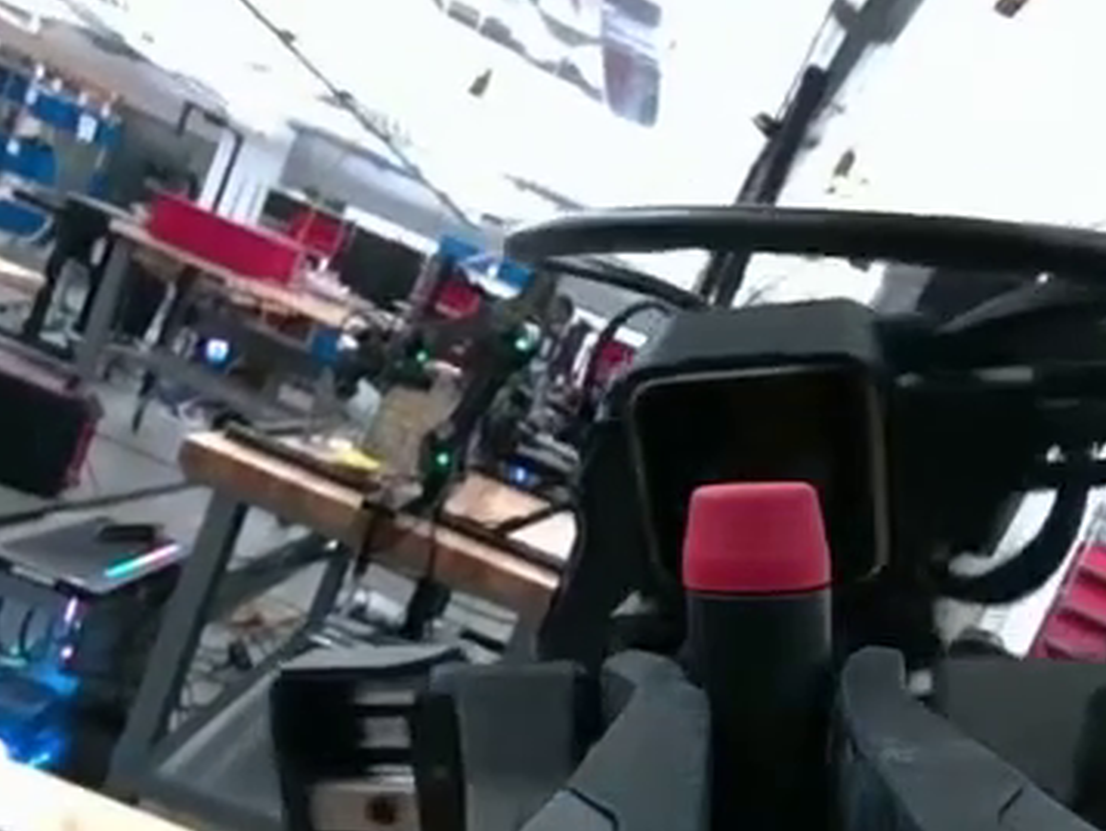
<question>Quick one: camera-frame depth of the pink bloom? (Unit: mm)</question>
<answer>There isn't a pink bloom in this view.</answer>
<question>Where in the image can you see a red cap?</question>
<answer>x=758, y=542</answer>
